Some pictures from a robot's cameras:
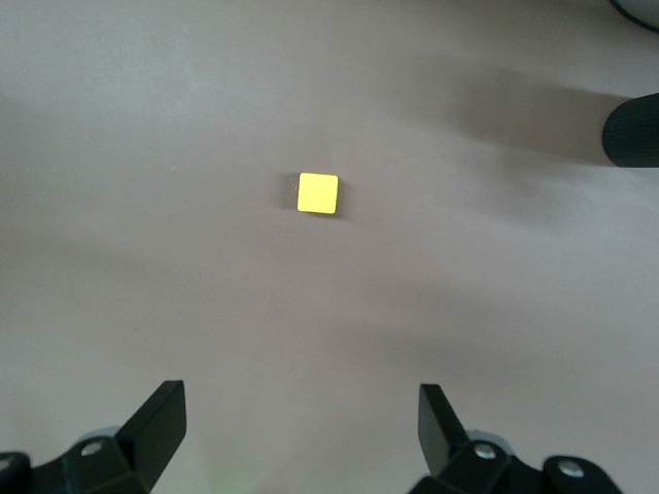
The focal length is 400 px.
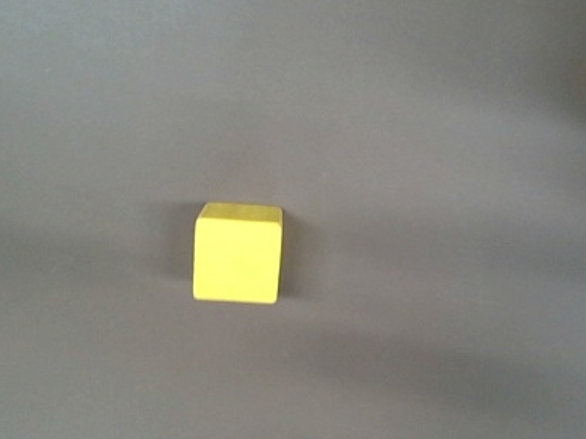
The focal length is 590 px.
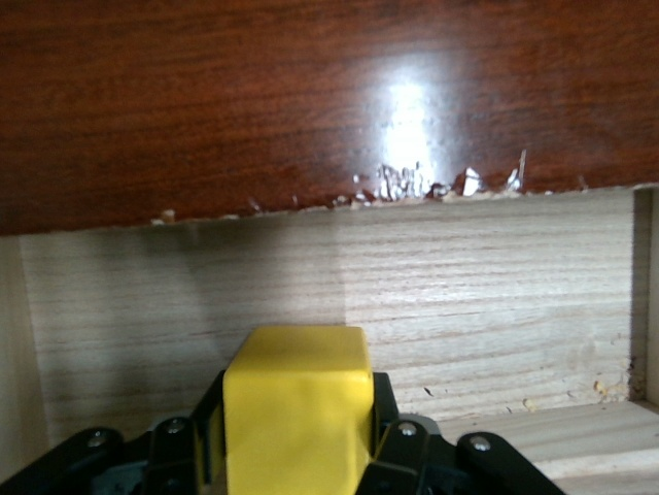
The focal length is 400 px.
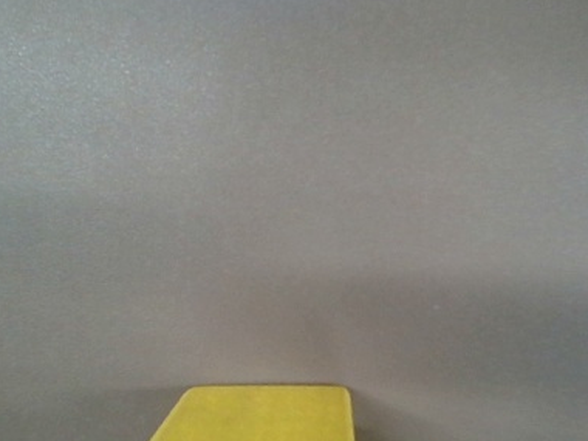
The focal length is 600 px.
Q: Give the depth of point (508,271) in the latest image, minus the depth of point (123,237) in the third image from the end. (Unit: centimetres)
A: -21.6 cm
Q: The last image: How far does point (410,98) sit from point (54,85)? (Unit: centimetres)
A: 10.4 cm
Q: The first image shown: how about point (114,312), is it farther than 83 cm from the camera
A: no
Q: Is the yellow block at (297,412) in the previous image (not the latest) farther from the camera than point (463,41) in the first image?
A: no
